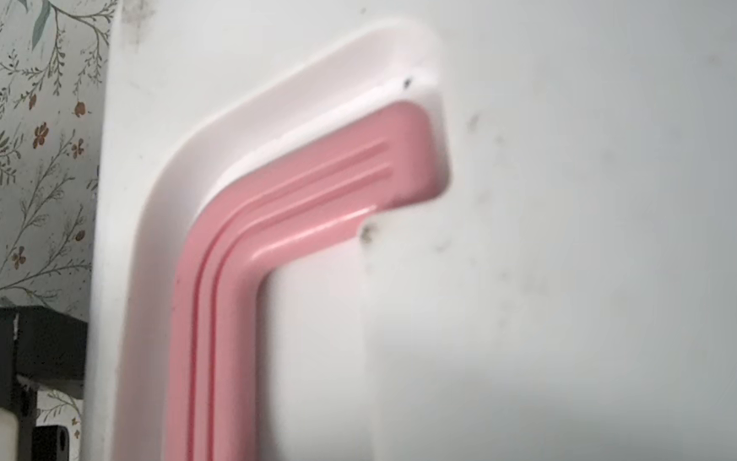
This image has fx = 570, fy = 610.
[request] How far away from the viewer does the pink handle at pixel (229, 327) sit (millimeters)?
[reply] Approximately 102 mm.
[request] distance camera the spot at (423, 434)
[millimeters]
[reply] Approximately 82 mm.
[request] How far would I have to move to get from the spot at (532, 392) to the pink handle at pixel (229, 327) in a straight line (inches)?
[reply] Approximately 2.0 in.
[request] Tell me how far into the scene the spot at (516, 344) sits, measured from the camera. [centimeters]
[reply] Approximately 8.2 cm.
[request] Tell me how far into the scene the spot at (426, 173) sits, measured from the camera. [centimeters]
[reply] Approximately 9.6 cm.
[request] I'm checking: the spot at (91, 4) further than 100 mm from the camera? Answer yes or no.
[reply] Yes.
